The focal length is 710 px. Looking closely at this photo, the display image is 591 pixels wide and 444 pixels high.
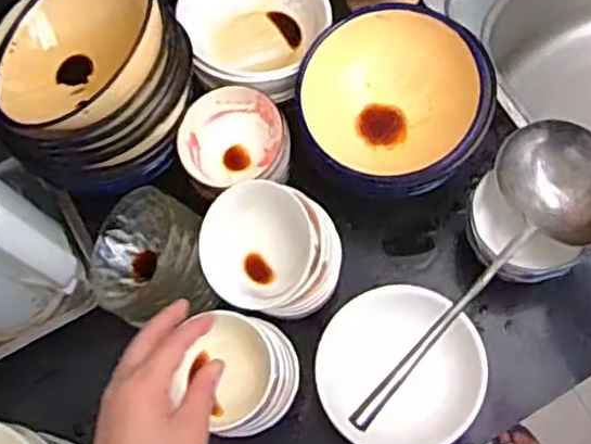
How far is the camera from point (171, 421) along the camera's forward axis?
437mm

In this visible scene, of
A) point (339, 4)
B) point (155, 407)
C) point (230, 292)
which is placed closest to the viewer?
point (155, 407)

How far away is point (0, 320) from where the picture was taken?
0.794 meters

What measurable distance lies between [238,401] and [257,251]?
0.464ft

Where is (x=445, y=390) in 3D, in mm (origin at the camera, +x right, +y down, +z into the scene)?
(144, 162, 670)

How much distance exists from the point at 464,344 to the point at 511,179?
16.9 cm

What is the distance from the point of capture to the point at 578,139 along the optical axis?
673 mm

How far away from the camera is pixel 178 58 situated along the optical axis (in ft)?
2.390

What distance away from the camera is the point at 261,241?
0.693 m

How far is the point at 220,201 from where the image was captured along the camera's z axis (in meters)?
0.681

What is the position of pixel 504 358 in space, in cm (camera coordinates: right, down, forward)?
(22.1, 14.5, 73.2)

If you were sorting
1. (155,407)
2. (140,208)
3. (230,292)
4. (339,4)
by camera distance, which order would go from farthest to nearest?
1. (339,4)
2. (140,208)
3. (230,292)
4. (155,407)

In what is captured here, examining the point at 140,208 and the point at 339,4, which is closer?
the point at 140,208

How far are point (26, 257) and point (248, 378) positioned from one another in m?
0.219

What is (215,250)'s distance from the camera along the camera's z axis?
68.3cm

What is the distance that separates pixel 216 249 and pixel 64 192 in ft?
0.684

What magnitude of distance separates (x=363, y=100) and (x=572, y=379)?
376 millimetres

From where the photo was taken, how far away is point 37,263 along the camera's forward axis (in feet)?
2.133

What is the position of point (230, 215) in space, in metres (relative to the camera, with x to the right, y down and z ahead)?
(-0.060, -0.006, 0.683)

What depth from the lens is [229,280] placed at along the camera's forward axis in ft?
2.230

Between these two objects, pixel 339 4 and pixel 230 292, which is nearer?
pixel 230 292

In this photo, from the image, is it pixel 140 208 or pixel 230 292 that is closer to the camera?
pixel 230 292

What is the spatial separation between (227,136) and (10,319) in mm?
304
